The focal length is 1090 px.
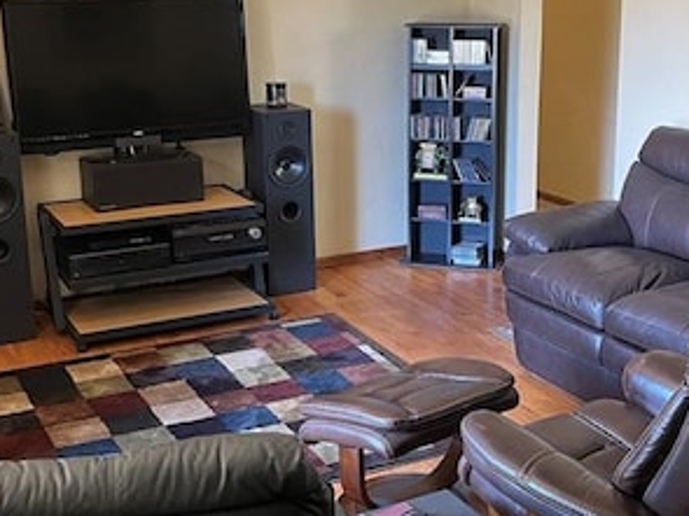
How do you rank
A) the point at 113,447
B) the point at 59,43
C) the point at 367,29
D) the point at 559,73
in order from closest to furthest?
1. the point at 113,447
2. the point at 59,43
3. the point at 367,29
4. the point at 559,73

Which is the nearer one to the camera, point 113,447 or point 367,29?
point 113,447

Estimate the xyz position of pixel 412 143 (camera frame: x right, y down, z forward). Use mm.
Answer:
(366, -617, 5836)

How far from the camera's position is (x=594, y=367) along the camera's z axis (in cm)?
398

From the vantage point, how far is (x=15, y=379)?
4.49 m

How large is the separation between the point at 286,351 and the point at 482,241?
1.66 m

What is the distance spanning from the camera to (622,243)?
178 inches

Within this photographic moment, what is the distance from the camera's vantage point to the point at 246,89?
5317 mm

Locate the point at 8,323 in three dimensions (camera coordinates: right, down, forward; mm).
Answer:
(-1478, 285, 4867)

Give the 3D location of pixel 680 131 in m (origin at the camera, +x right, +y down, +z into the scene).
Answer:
(1.41, -0.53, 4.51)

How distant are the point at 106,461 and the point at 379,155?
14.8 feet

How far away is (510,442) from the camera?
8.44 ft

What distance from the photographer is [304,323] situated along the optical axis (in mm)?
5066

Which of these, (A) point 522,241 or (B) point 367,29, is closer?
(A) point 522,241

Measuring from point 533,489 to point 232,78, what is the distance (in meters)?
3.30

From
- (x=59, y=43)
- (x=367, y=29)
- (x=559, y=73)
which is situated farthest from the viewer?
(x=559, y=73)

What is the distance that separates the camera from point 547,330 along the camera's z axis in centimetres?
422

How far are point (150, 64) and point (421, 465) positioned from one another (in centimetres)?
246

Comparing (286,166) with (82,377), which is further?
(286,166)

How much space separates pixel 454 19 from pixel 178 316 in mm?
2323

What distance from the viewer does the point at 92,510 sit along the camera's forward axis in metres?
1.56

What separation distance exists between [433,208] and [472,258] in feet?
1.13

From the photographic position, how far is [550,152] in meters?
7.11
